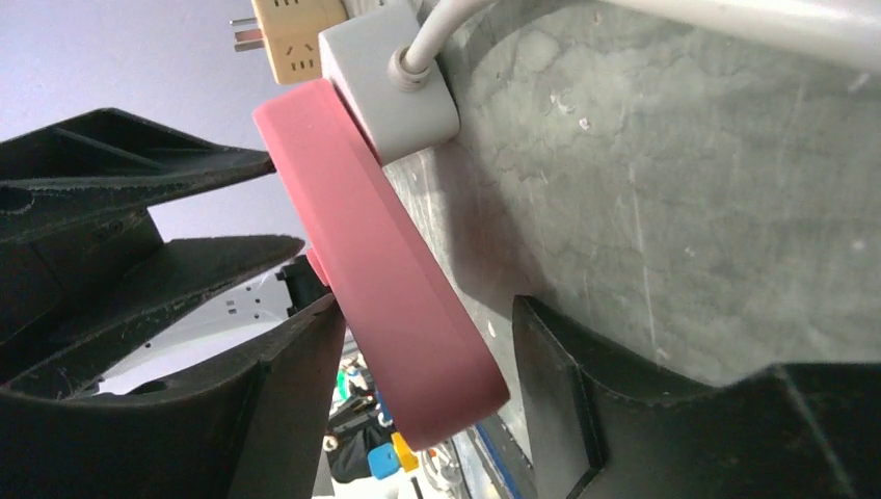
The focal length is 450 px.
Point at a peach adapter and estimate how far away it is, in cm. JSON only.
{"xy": [438, 378], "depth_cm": 11.7}
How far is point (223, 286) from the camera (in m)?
0.190
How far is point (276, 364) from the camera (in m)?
0.094
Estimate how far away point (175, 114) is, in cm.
74.3
